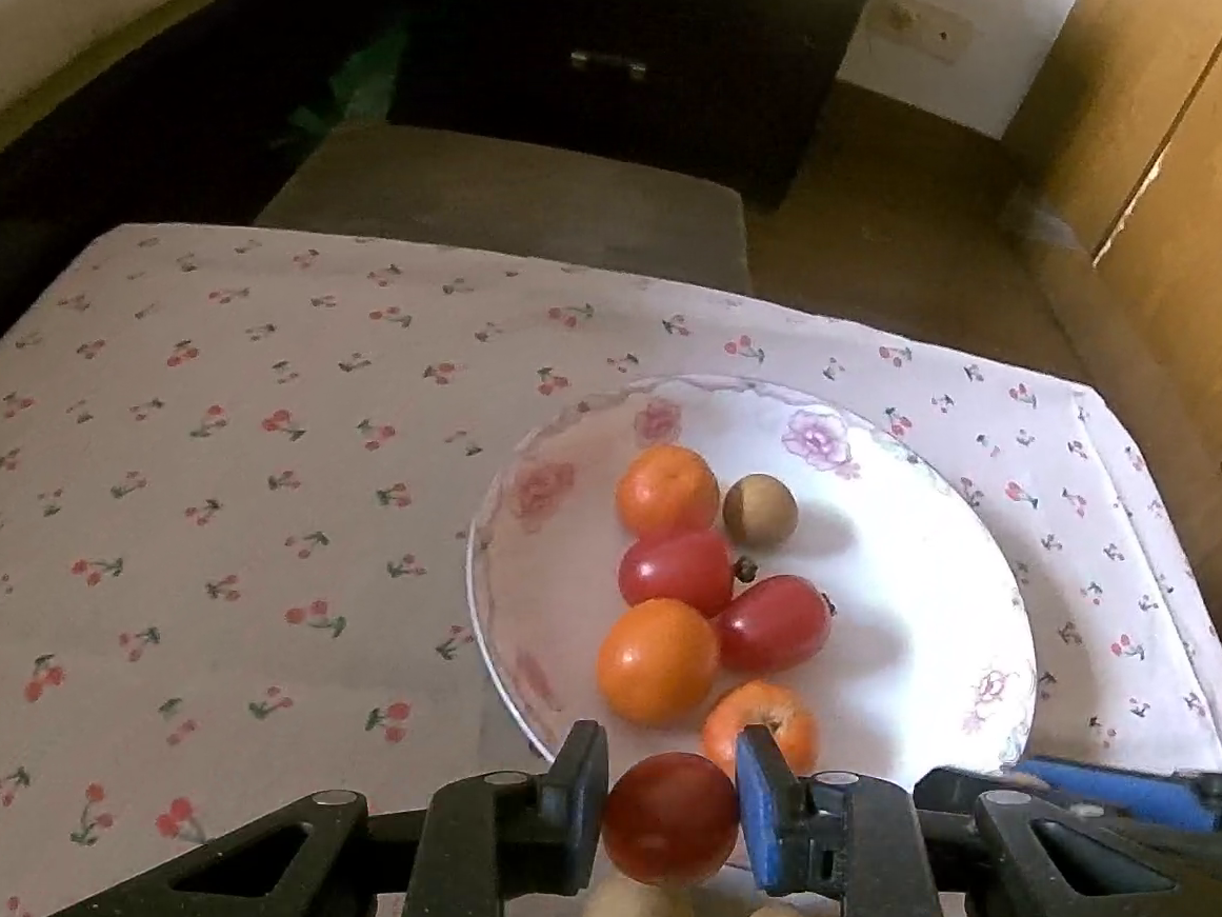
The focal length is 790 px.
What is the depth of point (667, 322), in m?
0.350
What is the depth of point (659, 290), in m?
0.362
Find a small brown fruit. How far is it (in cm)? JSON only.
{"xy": [759, 510], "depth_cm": 26.5}
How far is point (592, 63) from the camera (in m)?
0.821
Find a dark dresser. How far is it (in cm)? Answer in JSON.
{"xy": [648, 20], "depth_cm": 77.8}
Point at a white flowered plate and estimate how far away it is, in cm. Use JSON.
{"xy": [933, 567], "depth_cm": 28.3}
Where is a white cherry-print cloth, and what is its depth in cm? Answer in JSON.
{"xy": [154, 525], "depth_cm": 22.6}
